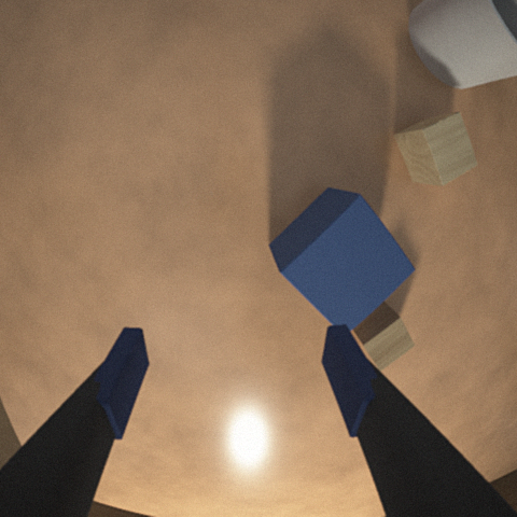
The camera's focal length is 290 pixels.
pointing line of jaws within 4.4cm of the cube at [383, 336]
No.
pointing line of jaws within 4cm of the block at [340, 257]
No.
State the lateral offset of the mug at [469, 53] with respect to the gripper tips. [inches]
right 5.4
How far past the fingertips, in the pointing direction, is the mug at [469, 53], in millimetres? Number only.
64
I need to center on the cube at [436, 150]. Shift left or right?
right
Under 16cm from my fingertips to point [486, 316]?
No.
